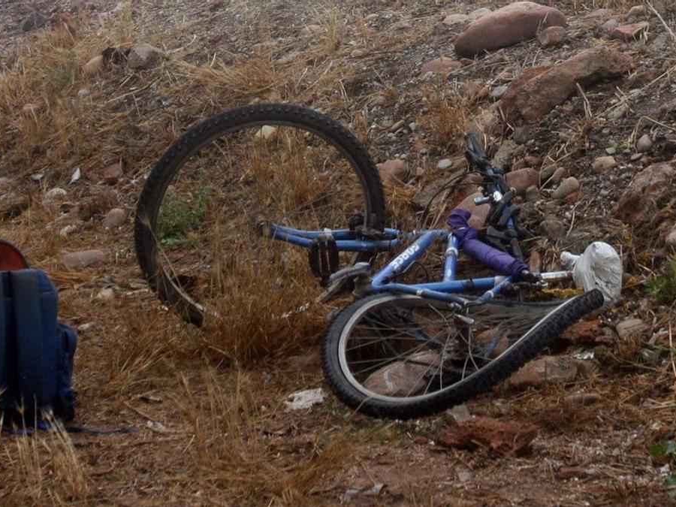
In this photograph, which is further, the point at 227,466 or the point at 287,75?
the point at 287,75

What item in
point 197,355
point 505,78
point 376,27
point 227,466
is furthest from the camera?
point 376,27

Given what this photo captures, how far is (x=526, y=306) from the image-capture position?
3688mm

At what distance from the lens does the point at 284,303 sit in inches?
152

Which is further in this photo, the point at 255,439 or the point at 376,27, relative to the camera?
the point at 376,27

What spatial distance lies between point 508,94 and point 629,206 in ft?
3.58

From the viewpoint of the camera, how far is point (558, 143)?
15.8ft

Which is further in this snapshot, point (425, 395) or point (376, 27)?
point (376, 27)

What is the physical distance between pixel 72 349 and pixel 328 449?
3.17ft

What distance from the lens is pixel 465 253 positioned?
4.15m

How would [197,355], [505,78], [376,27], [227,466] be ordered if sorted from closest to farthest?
[227,466] → [197,355] → [505,78] → [376,27]

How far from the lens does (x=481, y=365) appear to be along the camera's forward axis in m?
3.55

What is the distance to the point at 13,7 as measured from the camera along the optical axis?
347 inches

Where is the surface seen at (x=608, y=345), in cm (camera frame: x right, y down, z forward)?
(87, 30, 363)

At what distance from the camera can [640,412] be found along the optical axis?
125 inches

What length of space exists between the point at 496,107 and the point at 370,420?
2280mm

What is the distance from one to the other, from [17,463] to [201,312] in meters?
1.21

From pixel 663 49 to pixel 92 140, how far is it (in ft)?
10.2

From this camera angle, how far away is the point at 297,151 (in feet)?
15.7

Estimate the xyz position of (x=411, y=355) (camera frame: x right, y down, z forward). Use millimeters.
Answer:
(235, 327, 3621)

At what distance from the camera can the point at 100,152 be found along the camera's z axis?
6.19 meters

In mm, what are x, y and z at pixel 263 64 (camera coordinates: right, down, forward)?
(-418, -1059, 6320)

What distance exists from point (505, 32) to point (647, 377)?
277 centimetres
